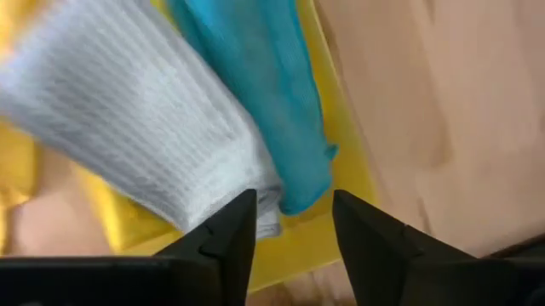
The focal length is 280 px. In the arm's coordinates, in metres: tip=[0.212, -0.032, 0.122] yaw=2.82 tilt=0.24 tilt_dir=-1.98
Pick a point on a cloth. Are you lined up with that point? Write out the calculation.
Cloth: at (112, 92)
Spot straight below the gripper: (292, 184)
Offset right in the image ≈ -0.085 m
Offset up in the image ≈ 0.047 m
Image right, in the arm's axes = (cos(yaw), sin(yaw)) = (cos(2.82), sin(2.82)) = (-0.949, 0.316)
Image up, in the arm's axes = (-sin(yaw), cos(yaw)) = (-0.316, -0.949)
Move = offset right · image right + offset up · image up = -0.085 · (-0.949, 0.316) + 0.047 · (-0.316, -0.949) = (0.066, -0.071) m
New position = tip + move = (0.212, -0.032) + (0.066, -0.071) = (0.278, -0.103) m
Length of the move = √(0.066² + (-0.071)²) = 0.097 m
Lined up (within 0.02 m)? 0.097 ≥ 0.02, so no
